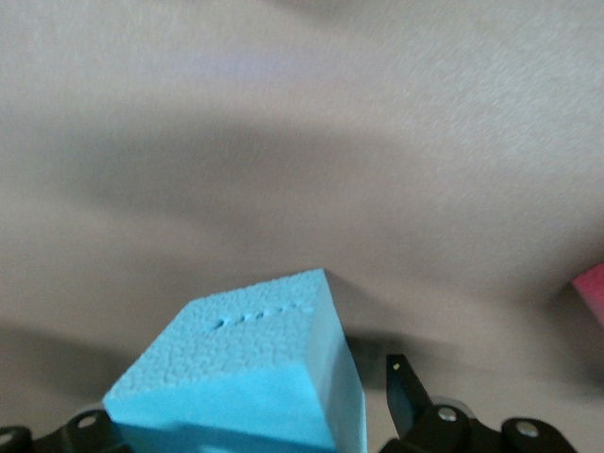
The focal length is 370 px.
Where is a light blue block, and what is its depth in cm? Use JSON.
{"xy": [242, 381], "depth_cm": 9.4}
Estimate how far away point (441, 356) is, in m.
0.144
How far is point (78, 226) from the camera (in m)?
0.147
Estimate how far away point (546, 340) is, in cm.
13.7
